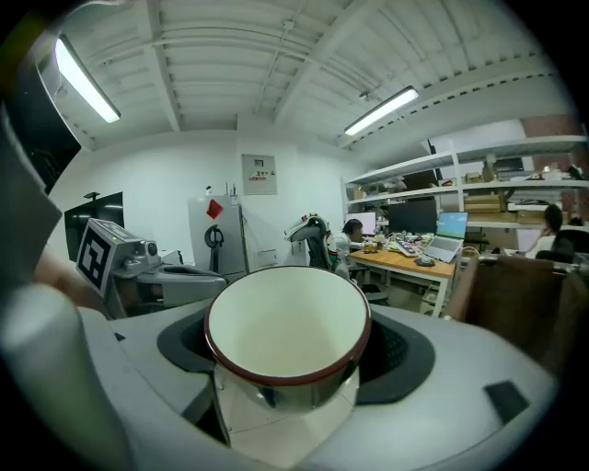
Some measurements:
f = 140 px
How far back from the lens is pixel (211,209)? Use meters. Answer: 1.24 m.
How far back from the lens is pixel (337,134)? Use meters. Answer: 2.44 m.
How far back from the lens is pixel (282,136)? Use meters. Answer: 1.87 m.
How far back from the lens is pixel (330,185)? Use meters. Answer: 2.55 m.
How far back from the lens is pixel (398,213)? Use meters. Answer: 1.46 m.
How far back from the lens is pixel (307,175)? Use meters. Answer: 2.31 m.
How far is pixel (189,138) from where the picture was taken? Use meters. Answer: 1.49 m.
